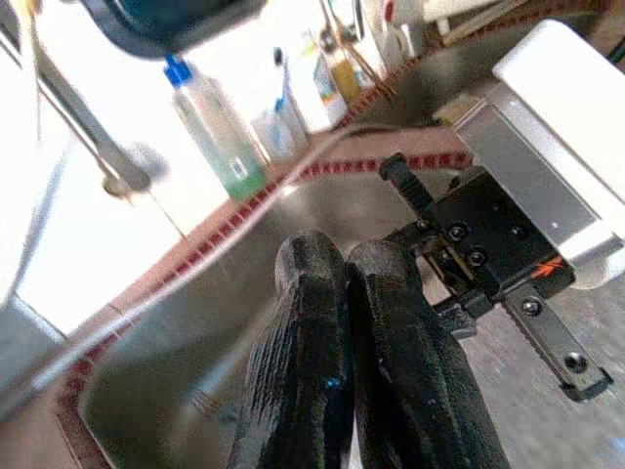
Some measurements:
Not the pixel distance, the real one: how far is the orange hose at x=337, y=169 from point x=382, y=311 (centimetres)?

I can't tell, because I don't see any orange hose.

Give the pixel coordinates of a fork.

x=201, y=401

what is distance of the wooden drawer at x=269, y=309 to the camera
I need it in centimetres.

This image doesn't seem to have a wooden drawer in it.

